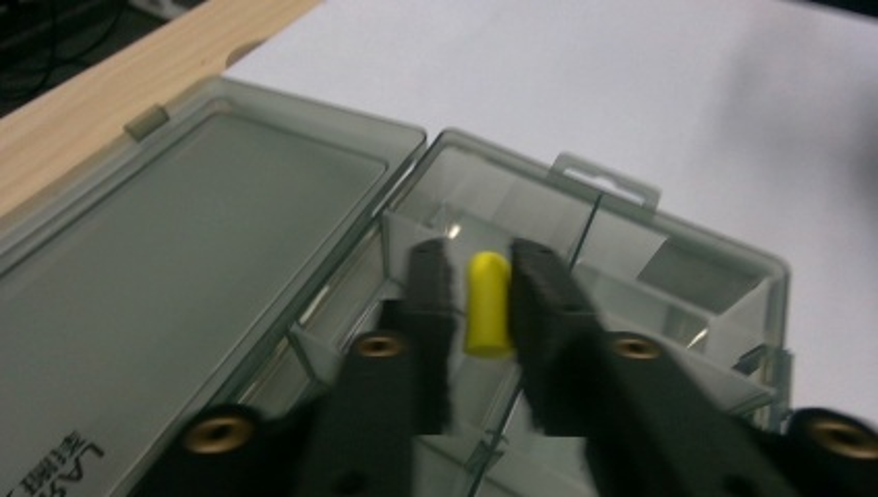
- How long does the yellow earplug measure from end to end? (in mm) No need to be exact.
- My estimate is 21 mm.
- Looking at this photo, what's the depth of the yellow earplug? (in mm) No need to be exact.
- The depth is 83 mm.
